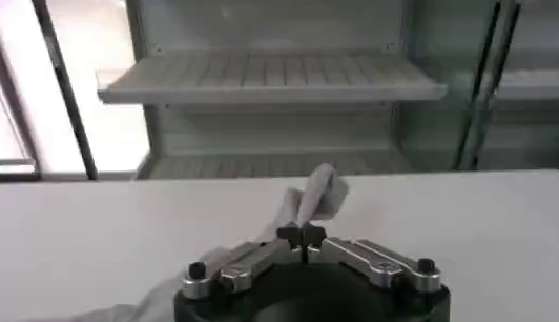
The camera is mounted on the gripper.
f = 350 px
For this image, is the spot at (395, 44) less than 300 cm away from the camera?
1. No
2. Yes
2
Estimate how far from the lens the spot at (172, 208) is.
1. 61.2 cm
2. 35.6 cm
2
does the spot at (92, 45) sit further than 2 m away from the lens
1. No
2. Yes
1
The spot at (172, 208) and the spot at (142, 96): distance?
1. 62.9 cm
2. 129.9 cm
1
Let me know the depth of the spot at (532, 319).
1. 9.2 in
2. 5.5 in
1
